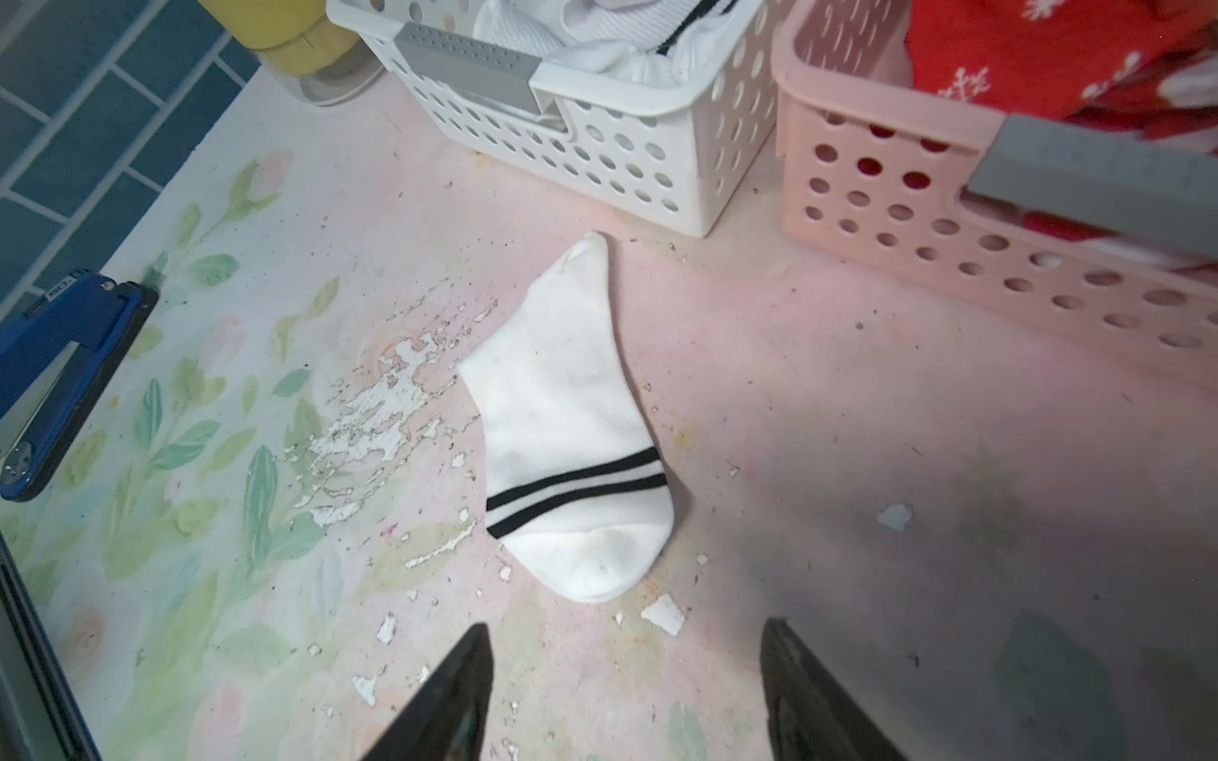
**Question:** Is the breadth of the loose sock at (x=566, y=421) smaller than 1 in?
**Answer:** no

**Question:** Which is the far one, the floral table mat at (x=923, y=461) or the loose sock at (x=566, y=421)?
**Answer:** the loose sock

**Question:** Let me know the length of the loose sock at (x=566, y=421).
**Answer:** 141 mm

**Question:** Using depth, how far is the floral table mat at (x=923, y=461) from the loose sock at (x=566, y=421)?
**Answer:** 147 mm

